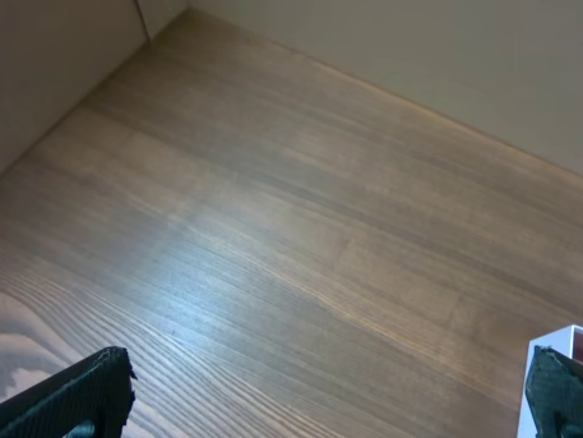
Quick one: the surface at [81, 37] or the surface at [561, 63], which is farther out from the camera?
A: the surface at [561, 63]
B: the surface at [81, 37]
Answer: B: the surface at [81, 37]
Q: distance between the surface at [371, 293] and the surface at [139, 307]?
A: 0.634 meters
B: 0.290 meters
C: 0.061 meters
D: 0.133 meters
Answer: B: 0.290 meters
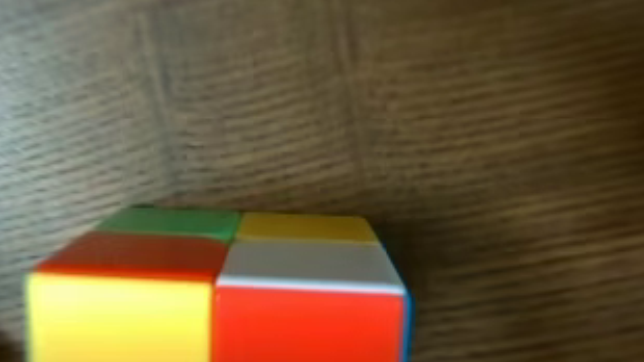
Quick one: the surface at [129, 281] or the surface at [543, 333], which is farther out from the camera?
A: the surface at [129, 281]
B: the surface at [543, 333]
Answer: B: the surface at [543, 333]
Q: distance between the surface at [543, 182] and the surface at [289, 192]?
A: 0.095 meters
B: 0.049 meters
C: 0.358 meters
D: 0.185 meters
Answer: B: 0.049 meters
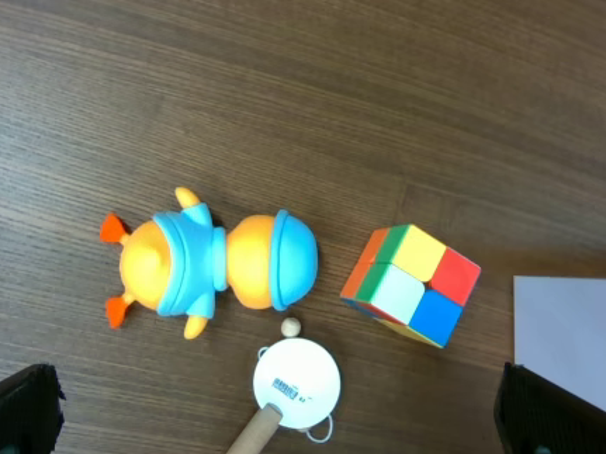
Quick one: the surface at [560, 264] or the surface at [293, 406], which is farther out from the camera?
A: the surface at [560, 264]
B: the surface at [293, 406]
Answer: A: the surface at [560, 264]
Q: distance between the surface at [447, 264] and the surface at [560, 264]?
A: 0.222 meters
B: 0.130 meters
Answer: B: 0.130 meters
